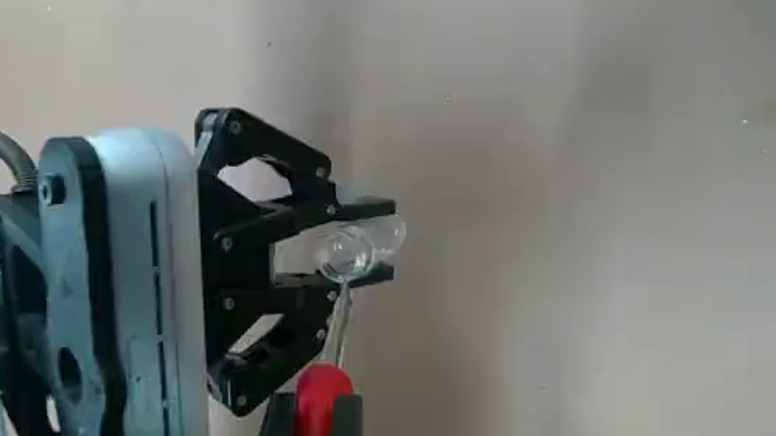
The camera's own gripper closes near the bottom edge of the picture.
[INFO] tool-frame move to the vial at pixel (347, 251): 6 mm right, 21 mm up and 135 mm forward
